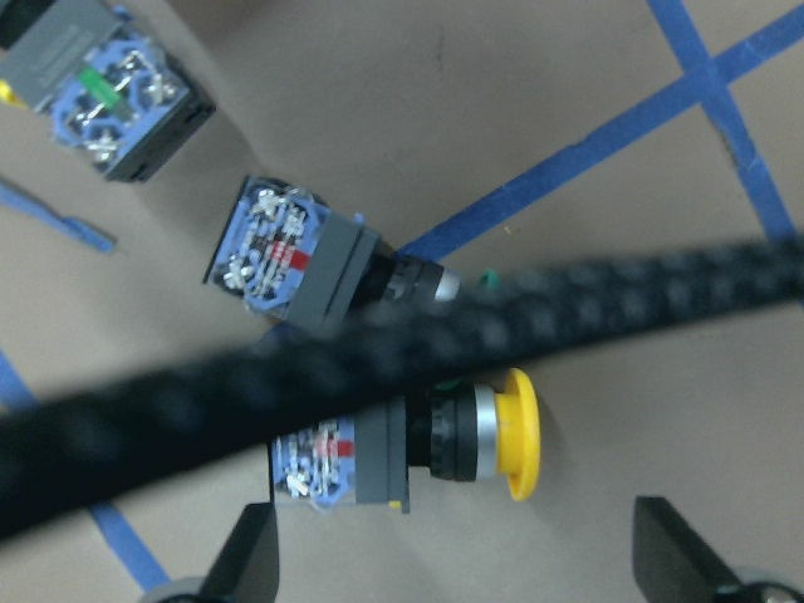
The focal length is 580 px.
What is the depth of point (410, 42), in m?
0.182
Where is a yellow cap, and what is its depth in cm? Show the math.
Location: (518, 434)
Opposite edges: (516, 369), (519, 500)
Apparent size = √((519 - 516)² + (500 - 369)²) = 131 px
True size ≈ 4.0 cm
Depth = focal length · true size / apparent size = 580 · 4.0 / 131 = 17.7 cm
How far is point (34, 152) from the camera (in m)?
0.178
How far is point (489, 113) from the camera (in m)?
0.187
